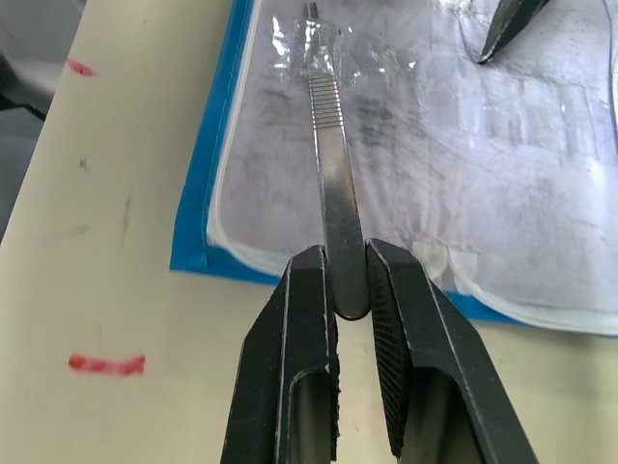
Would point 597,27 be farther from the viewpoint than point 312,91?

yes

Is the separation between point 379,101 and the camera under 0.3m?

yes

So how far away from us is the tabletop at pixel 98,192 in this picture, in m?

approximately 0.126m

Taking 0.098m as the threshold, is point 400,319 beyond it from the camera?

no

Give me the range from the camera to point 559,352. Report lengths in m.

approximately 0.145m

